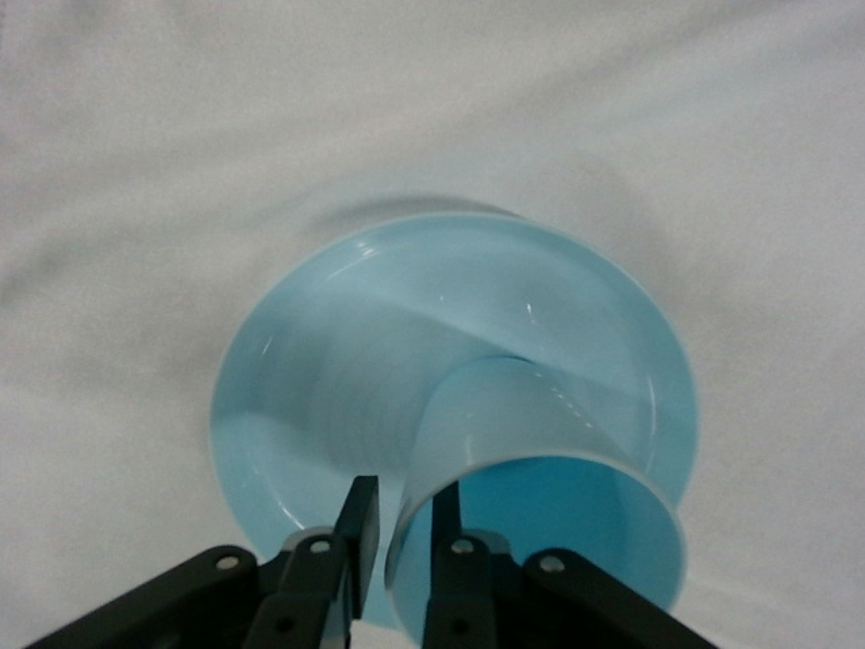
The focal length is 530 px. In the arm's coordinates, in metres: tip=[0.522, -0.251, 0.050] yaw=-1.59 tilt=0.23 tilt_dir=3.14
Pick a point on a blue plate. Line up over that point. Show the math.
Blue plate: pixel (352, 365)
Where the gripper would land: (403, 528)
Error right in the image ≈ -0.022 m
Error up in the image ≈ 0.036 m
Image right, in the arm's axes = (cos(yaw), sin(yaw)) = (cos(-1.59), sin(-1.59)) = (-0.019, -1.000)
Image up, in the arm's axes = (-sin(yaw), cos(yaw)) = (1.000, -0.019)
Move = error right * image right + error up * image up = -0.022 * (-0.019, -1.000) + 0.036 * (1.000, -0.019) = (0.036, 0.021) m
Goal = tip + move = (0.522, -0.251) + (0.036, 0.021) = (0.558, -0.230) m
Length of the move = sqrt(0.036^2 + 0.021^2) = 0.042 m
Lined up to begin with (within 0.02 m)? 0.042 >= 0.02, so no
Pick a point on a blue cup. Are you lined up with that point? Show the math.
Blue cup: pixel (539, 473)
Where the gripper would land: (403, 528)
Error right in the image ≈ 0.050 m
Error up in the image ≈ -0.007 m, ignoring height (the point only appears above the landing spot because of the viewpoint)
Image right, in the arm's axes = (cos(yaw), sin(yaw)) = (cos(-1.59), sin(-1.59)) = (-0.019, -1.000)
Image up, in the arm's axes = (-sin(yaw), cos(yaw)) = (1.000, -0.019)
Move = error right * image right + error up * image up = 0.050 * (-0.019, -1.000) + (-0.007) * (1.000, -0.019) = (-0.008, -0.050) m
Goal = tip + move = (0.522, -0.251) + (-0.008, -0.050) = (0.514, -0.301) m
Length of the move = sqrt((-0.008)^2 + (-0.050)^2) = 0.051 m
Lined up (within 0.02 m)? 0.051 >= 0.02, so no
